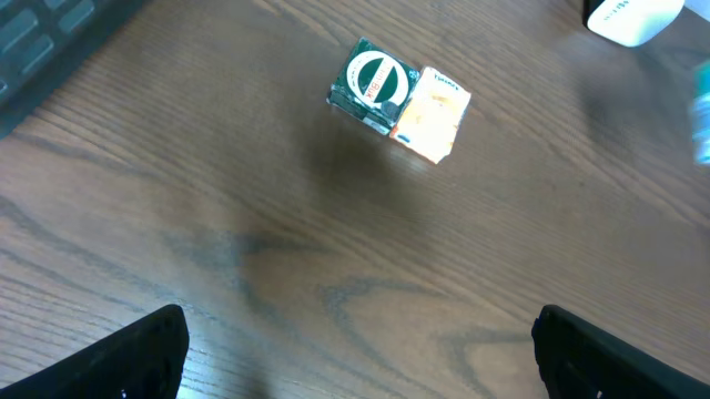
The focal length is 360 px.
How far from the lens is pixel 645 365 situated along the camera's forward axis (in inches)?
2.54

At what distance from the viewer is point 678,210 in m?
0.42

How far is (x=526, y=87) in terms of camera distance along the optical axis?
0.39m

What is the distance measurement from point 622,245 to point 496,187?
0.535ft

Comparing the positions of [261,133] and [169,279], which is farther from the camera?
[261,133]

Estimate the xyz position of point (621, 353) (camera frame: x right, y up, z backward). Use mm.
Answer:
(50, -29, -67)

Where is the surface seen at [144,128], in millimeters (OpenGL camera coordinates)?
(-159, 54, -267)

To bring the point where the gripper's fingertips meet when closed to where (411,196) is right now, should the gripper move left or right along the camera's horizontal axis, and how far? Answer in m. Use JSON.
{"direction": "right", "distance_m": 0.048}

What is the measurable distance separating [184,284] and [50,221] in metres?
0.10

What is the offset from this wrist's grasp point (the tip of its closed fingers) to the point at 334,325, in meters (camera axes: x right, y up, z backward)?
(-0.017, -0.061, -0.179)

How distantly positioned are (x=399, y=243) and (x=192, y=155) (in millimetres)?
179

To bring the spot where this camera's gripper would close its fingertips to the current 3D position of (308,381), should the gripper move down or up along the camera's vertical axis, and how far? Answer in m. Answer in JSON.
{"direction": "down", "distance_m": 0.097}

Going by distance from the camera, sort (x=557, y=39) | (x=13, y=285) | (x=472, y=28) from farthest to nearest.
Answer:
(x=557, y=39) > (x=472, y=28) > (x=13, y=285)

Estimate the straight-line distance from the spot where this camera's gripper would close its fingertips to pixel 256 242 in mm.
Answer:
191

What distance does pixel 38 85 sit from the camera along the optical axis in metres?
0.24

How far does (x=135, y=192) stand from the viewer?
255 mm

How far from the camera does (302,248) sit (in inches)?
11.05

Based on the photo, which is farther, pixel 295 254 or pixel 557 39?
pixel 557 39

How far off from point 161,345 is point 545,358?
9.4cm

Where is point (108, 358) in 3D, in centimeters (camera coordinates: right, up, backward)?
(-4.9, -3.1, -6.9)

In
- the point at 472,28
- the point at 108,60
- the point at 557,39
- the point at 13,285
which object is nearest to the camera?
the point at 13,285

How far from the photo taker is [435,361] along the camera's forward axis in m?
0.29

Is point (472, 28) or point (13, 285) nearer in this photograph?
point (13, 285)

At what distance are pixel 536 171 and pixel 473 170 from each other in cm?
7.6

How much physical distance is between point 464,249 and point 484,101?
159mm

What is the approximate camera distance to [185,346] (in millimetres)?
98

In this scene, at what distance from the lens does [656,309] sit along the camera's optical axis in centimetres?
37.3
